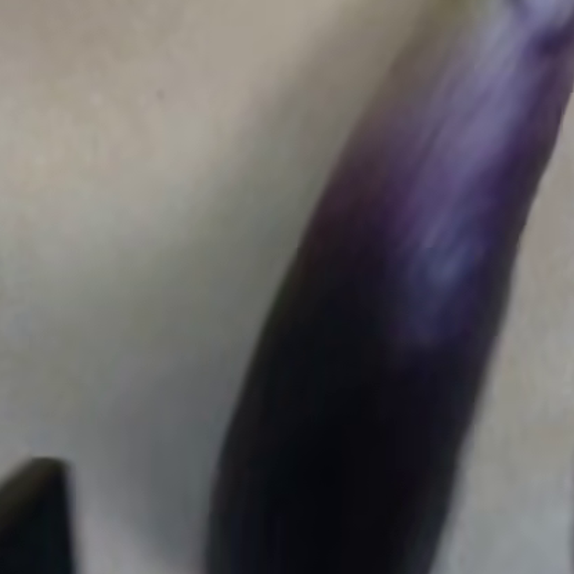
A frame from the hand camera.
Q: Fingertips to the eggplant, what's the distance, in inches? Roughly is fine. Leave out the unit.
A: 1
